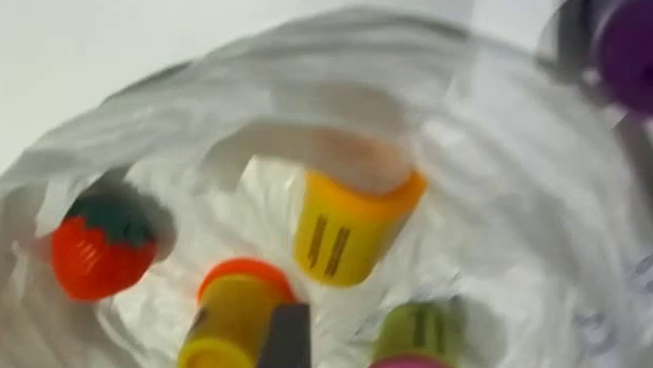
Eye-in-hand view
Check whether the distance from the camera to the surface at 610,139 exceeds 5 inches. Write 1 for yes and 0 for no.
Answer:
1
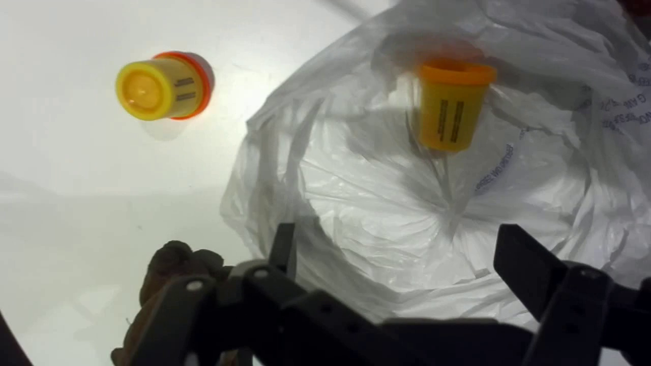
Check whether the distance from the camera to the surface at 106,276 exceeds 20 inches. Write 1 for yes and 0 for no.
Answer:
0
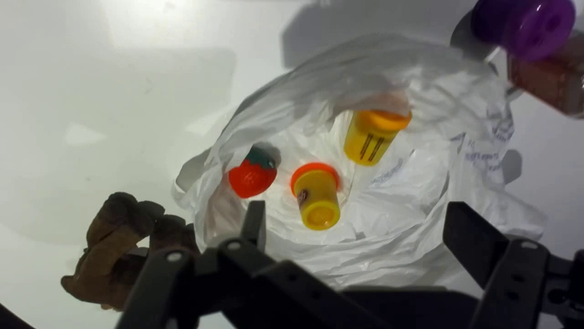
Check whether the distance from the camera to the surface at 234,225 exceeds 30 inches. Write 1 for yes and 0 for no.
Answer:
0
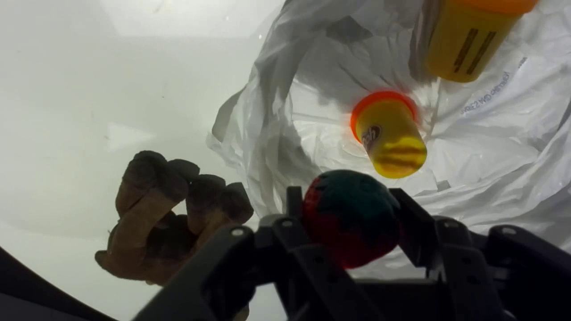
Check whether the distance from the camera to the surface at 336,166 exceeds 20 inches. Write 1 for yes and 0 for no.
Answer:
0
